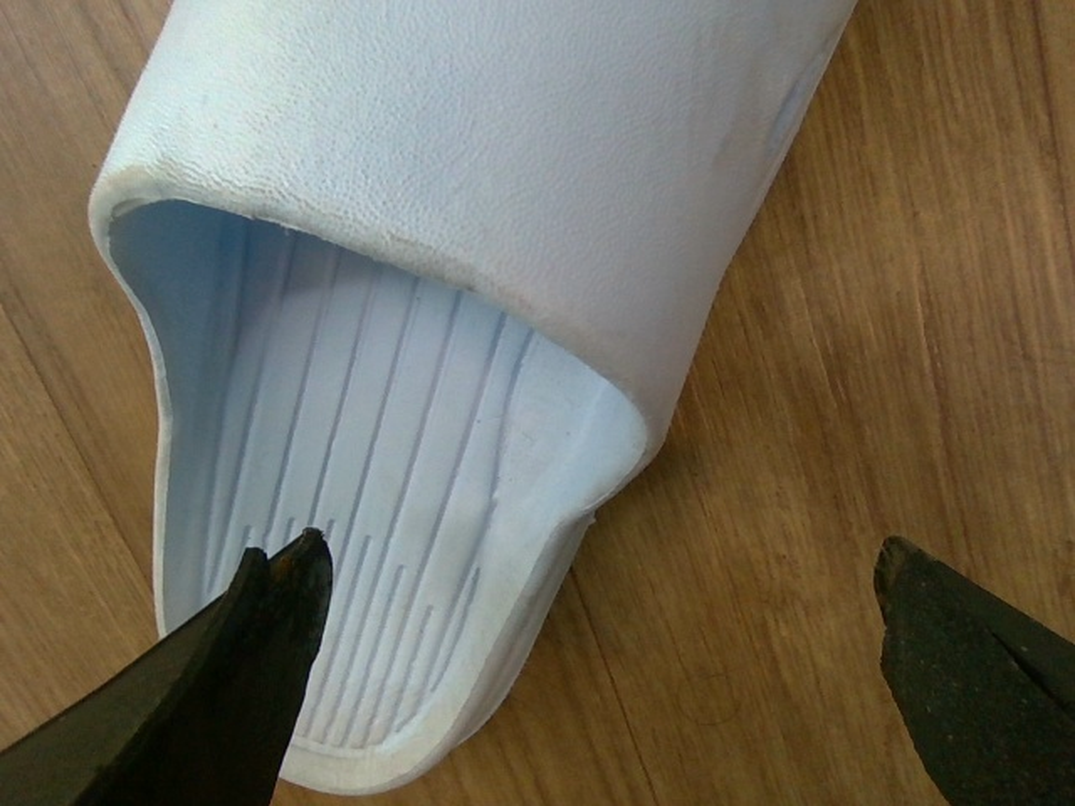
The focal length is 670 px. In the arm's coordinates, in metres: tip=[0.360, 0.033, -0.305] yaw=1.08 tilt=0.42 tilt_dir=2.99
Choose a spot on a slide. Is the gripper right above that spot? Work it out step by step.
Slide: pixel (504, 153)
Going straight down, the gripper lands at: (599, 523)
Offset right in the image ≈ -0.010 m
Offset up in the image ≈ 0.051 m
Image right, in the arm's axes = (cos(yaw), sin(yaw)) = (cos(1.08), sin(1.08)) = (0.471, 0.882)
Image up, in the arm's axes = (-sin(yaw), cos(yaw)) = (-0.882, 0.471)
Move = offset right × image right + offset up × image up = -0.010 × (0.471, 0.882) + 0.051 × (-0.882, 0.471) = (-0.050, 0.015) m
New position = tip + move = (0.360, 0.033) + (-0.050, 0.015) = (0.310, 0.048) m
Length of the move = √((-0.050)² + 0.015²) = 0.052 m
Lined up (within 0.02 m)? 0.052 ≥ 0.02, so no
